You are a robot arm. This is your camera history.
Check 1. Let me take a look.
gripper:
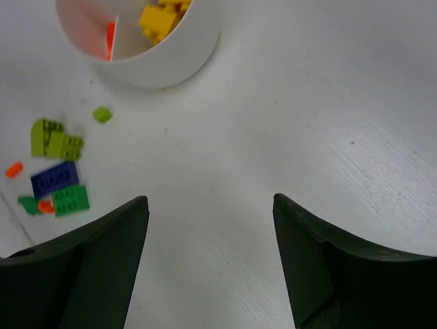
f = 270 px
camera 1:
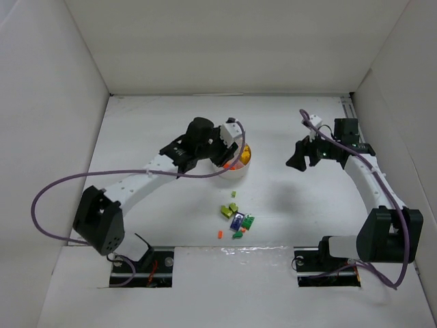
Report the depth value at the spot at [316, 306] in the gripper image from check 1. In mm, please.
84 millimetres, roughly.

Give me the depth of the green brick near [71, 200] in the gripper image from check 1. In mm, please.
I'd estimate 327 millimetres.

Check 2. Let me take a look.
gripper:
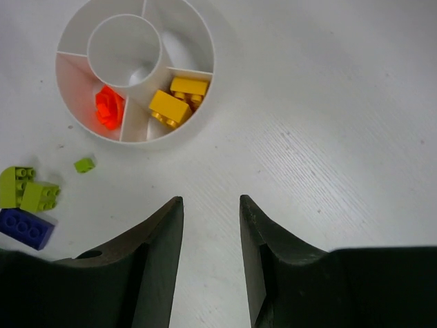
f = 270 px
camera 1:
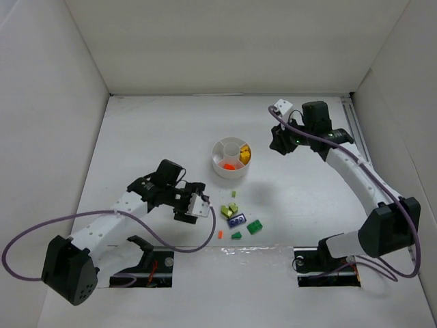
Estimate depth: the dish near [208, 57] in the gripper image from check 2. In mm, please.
It's 259 millimetres away.

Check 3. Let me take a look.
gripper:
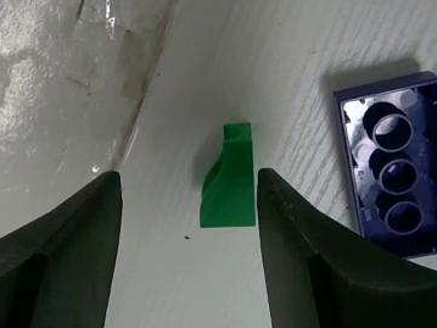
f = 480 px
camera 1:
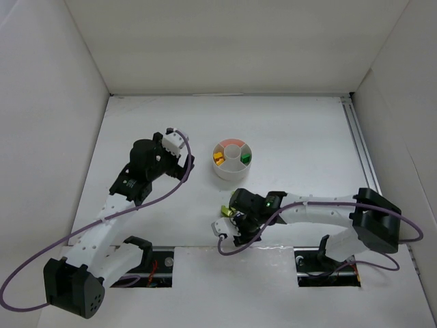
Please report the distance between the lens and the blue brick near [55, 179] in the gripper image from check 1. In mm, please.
Estimated at 343 millimetres.

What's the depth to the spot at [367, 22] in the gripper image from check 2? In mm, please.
I'd estimate 330 millimetres.

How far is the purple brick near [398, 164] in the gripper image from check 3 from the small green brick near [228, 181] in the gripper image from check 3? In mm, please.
Just about 56 millimetres.

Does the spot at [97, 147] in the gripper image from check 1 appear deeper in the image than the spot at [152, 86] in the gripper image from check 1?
Yep

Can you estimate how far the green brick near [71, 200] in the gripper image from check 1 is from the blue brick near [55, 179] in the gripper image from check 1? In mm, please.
Roughly 42 millimetres in a straight line.

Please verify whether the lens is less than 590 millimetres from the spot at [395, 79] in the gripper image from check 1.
Yep

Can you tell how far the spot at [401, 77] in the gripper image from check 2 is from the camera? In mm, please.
326 millimetres.

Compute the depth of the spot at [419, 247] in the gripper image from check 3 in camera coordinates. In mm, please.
Approximately 171 millimetres.

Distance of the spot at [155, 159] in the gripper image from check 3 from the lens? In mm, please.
171 millimetres, roughly.

